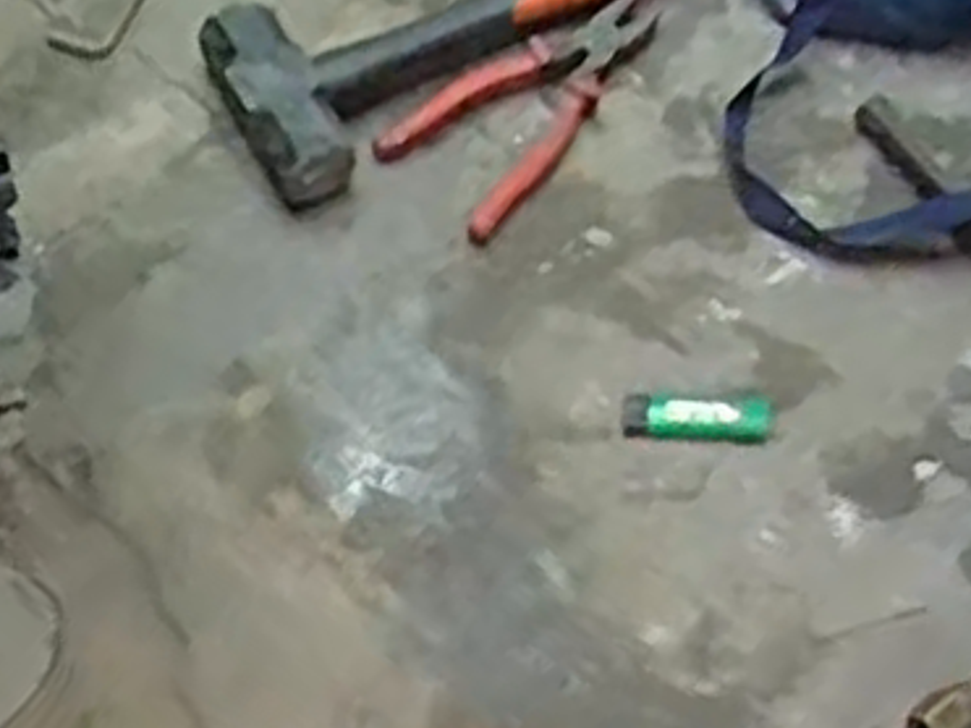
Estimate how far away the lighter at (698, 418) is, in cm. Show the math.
Opposite edges: (622, 417), (774, 420)
Physical size ≈ 8.7 cm
Size in pixels = √((774 − 622)² + (420 − 417)²) = 152 px
Focal length ≈ 1680 px
Distance from the camera = focal length × physical size / size in pixels = 1680 × 8.7 / 152 = 96.2 cm
